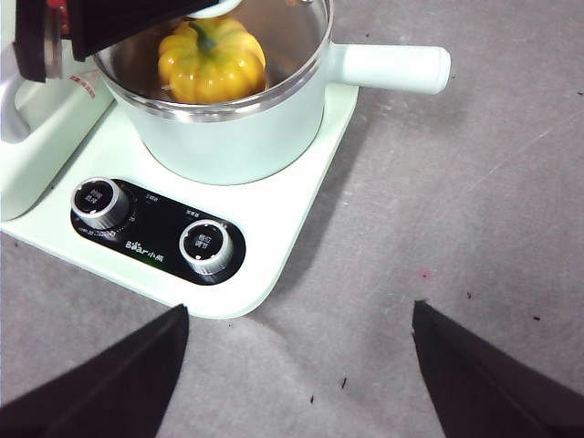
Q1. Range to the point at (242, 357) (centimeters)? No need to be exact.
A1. 32 centimeters

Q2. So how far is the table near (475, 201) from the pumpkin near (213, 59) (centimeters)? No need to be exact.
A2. 25 centimeters

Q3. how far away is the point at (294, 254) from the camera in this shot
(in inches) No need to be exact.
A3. 14 inches

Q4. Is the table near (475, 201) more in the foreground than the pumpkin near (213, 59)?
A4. no

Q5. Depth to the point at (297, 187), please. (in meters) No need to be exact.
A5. 0.32 meters

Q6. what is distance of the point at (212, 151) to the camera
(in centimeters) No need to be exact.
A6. 27 centimeters

